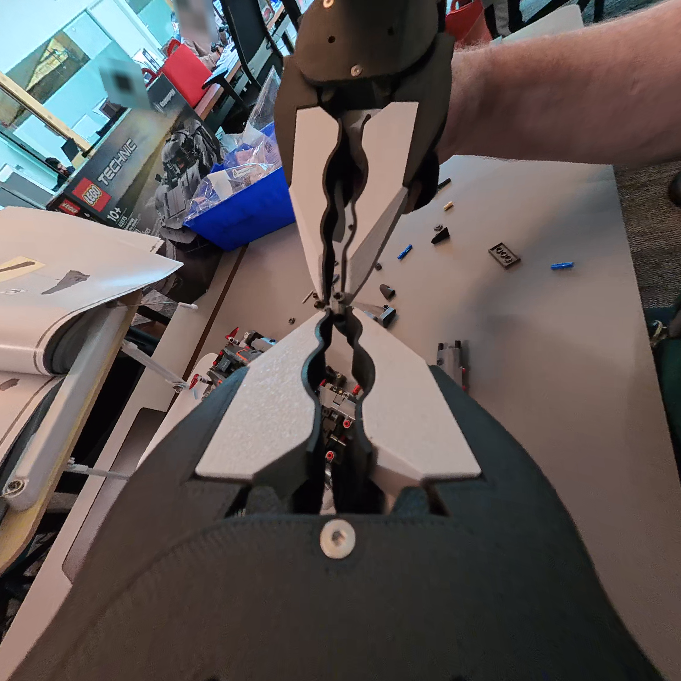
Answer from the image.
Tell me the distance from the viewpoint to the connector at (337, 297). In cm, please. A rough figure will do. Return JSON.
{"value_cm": 15}
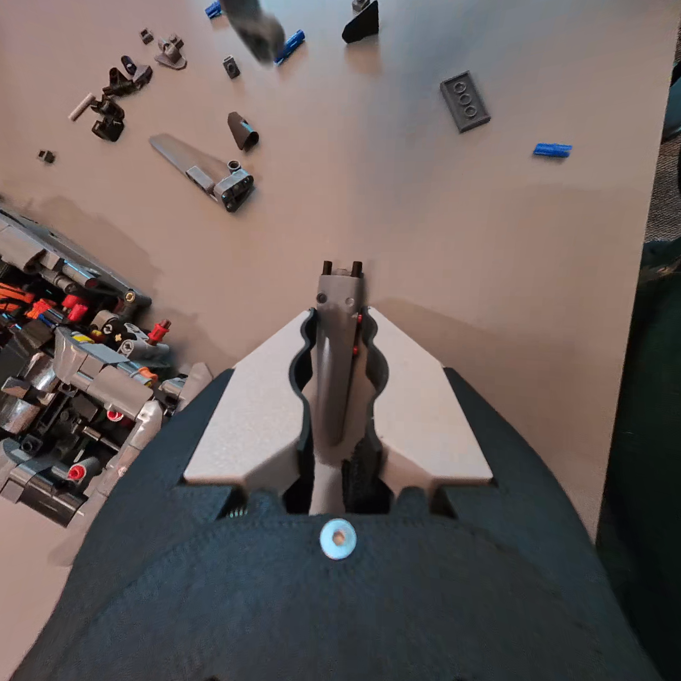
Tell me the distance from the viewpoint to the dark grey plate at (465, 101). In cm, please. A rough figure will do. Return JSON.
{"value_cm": 16}
